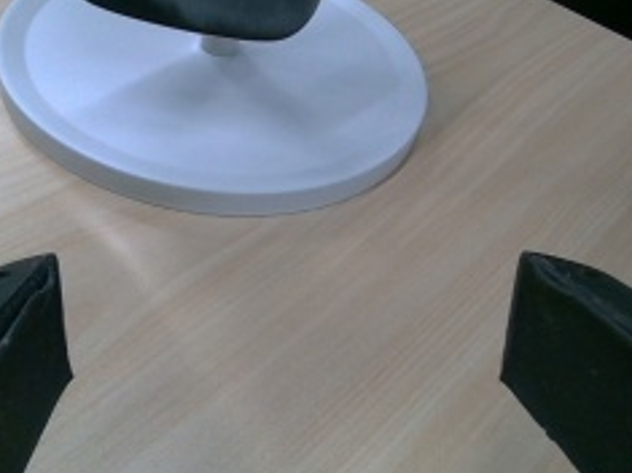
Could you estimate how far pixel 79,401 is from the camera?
16.0 centimeters

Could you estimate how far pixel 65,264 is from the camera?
18.9 centimeters

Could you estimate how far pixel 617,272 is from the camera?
25.6 centimeters

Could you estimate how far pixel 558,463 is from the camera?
18.9 centimeters

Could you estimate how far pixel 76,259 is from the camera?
19.1 centimeters

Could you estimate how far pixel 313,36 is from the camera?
30.5 centimeters

